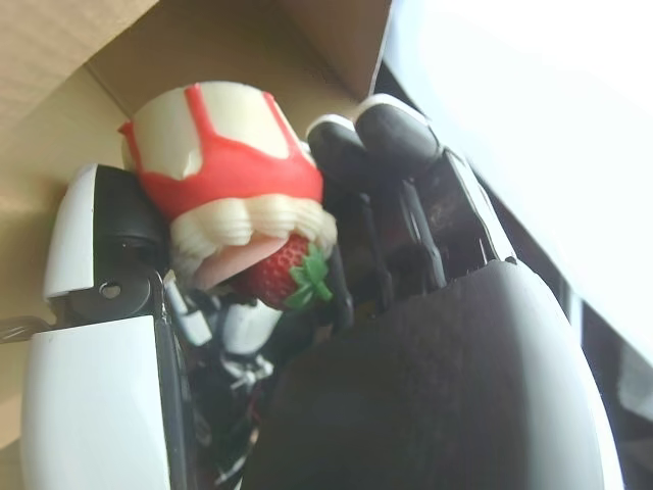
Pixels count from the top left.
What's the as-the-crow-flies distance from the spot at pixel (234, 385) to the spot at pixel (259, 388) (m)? 0.036 m
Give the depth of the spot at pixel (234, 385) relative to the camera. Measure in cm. 46.2 cm
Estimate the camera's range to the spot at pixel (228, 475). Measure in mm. 541 mm
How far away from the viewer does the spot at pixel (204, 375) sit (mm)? 448 mm
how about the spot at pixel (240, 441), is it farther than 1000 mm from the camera no
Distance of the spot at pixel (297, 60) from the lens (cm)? 24.5 cm
